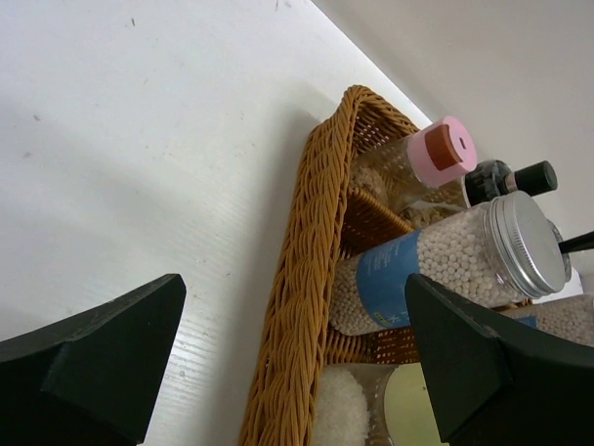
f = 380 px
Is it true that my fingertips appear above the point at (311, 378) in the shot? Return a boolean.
true
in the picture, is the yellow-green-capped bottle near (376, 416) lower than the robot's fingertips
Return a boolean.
true
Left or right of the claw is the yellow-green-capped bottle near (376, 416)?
right
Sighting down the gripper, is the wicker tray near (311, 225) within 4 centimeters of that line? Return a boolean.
false
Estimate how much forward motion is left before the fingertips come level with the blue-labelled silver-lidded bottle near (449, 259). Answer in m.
0.04 meters
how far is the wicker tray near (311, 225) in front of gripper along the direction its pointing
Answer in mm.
97 millimeters
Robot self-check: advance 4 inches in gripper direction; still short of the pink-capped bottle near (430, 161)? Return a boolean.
true
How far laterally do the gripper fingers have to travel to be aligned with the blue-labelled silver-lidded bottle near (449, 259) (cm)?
right by 8 centimeters
